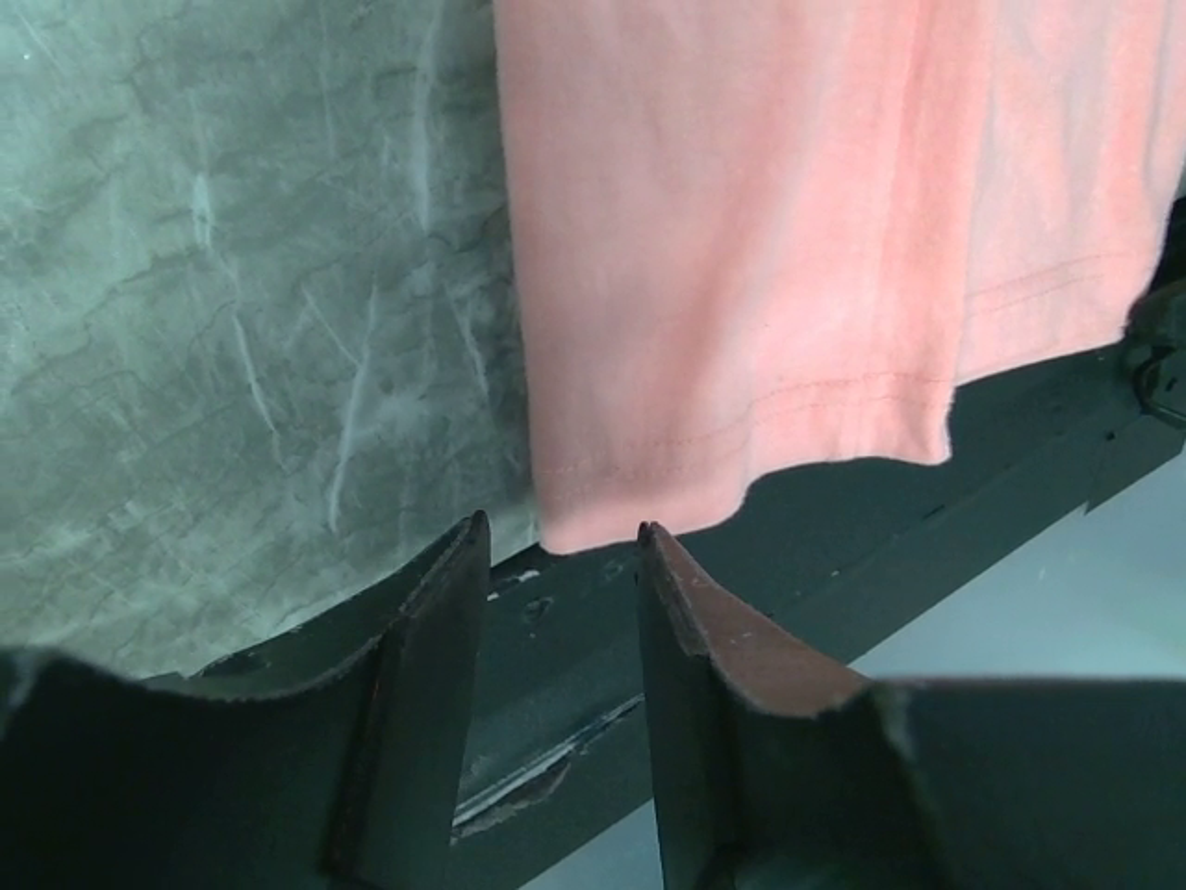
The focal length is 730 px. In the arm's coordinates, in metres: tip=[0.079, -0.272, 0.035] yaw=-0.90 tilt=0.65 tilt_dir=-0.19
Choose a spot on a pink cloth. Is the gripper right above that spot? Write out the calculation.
Pink cloth: at (801, 217)
Going straight down, the gripper lands at: (510, 480)
Gap right in the picture: about 0.073 m
Gap up in the picture: about 0.055 m
Picture right, in the arm's axes = (cos(yaw), sin(yaw)) = (cos(-0.90), sin(-0.90)) = (0.622, -0.783)
Picture up, in the arm's axes = (-sin(yaw), cos(yaw)) = (0.783, 0.622)
Move = gap right * picture right + gap up * picture up = 0.073 * (0.622, -0.783) + 0.055 * (0.783, 0.622) = (0.088, -0.023) m
Target = tip + move = (0.079, -0.272) + (0.088, -0.023) = (0.167, -0.295) m
Distance to move = sqrt(0.088^2 + (-0.023)^2) = 0.091 m
Lined up (within 0.02 m)? 0.091 >= 0.02, so no
